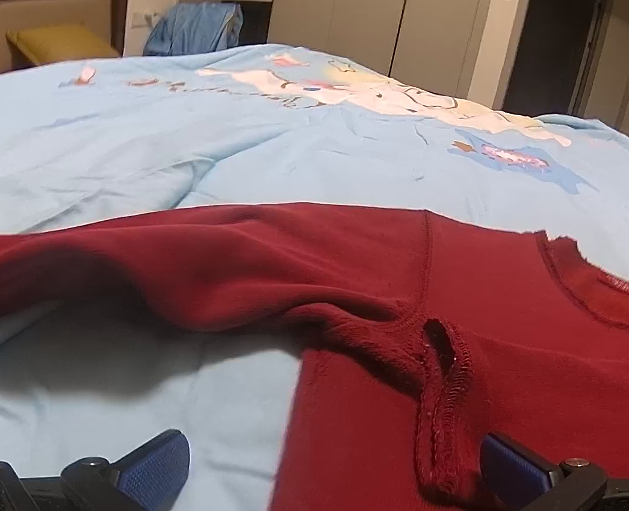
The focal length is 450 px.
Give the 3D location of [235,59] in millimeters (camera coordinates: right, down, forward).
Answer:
(-235, -588, 1232)

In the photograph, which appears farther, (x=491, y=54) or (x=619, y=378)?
(x=491, y=54)

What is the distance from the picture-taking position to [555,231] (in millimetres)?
400

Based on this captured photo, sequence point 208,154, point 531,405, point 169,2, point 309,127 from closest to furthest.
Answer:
point 531,405, point 208,154, point 309,127, point 169,2

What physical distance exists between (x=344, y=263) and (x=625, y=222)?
43.6 cm

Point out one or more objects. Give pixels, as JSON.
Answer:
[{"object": "light blue bed cover", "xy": [148, 165]}]

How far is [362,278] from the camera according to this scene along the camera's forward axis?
0.820 ft

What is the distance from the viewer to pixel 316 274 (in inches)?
8.99

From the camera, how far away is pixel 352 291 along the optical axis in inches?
8.43

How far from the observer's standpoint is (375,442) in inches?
5.88

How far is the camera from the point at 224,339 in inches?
7.63

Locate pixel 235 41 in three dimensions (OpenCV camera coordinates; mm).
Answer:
(-478, -1289, 2443)

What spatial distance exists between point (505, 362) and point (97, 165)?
0.358 metres

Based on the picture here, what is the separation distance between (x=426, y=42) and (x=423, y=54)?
0.081 metres

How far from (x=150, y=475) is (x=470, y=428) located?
0.391 ft

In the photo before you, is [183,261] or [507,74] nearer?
[183,261]

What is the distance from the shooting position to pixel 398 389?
176 mm

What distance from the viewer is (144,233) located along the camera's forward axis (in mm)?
176
